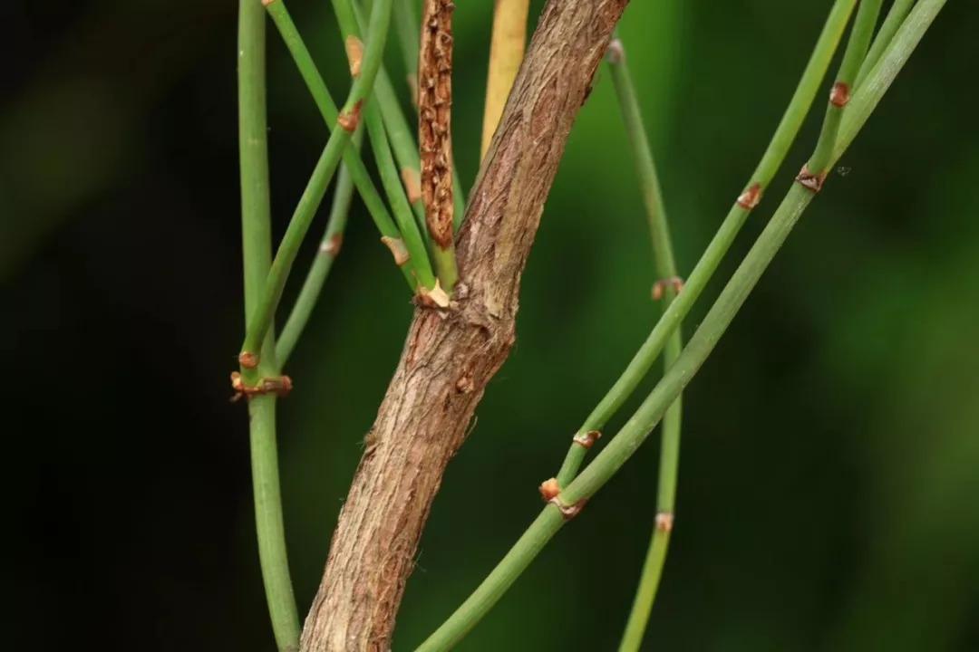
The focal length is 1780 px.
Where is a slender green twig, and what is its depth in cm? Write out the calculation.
Position in the image: (318, 262)
Opposite edges: (281, 366), (362, 127)
Apparent size = sqrt((362 - 281)**2 + (366 - 127)**2) = 252 px
Physical size ~ 1.8 cm
Depth = focal length * physical size / apparent size = 1780 * 1.8 / 252 = 12.7 cm
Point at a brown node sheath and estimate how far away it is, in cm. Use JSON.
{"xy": [261, 388], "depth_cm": 11.0}
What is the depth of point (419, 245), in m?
0.101
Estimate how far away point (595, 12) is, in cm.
10.5
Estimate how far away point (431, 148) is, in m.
0.101
